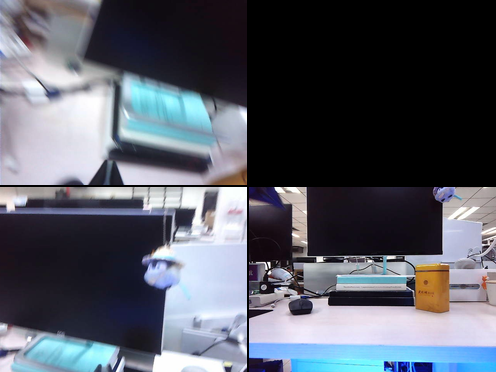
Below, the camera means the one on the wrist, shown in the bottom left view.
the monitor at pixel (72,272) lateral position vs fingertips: left 113 mm
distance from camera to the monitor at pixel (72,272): 453 mm
